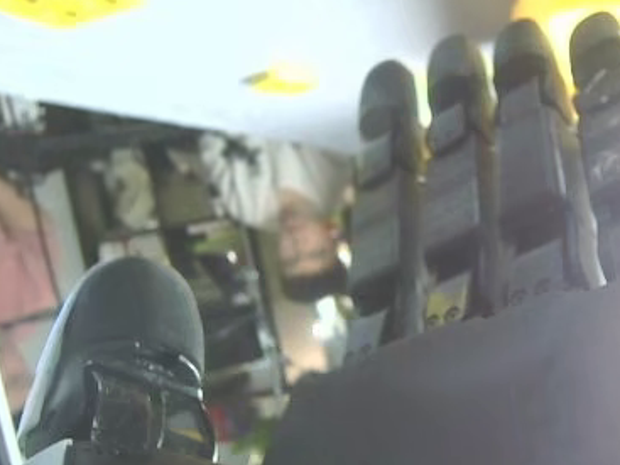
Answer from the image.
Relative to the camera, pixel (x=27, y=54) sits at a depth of thirty centimetres.
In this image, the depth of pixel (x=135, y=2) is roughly twenty-five centimetres.
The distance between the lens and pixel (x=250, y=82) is thirty-eight centimetres.
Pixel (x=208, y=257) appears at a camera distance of one hundred fifty-three centimetres.
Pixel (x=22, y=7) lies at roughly twenty-four centimetres from the camera.
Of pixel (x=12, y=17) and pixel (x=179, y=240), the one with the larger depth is pixel (x=179, y=240).
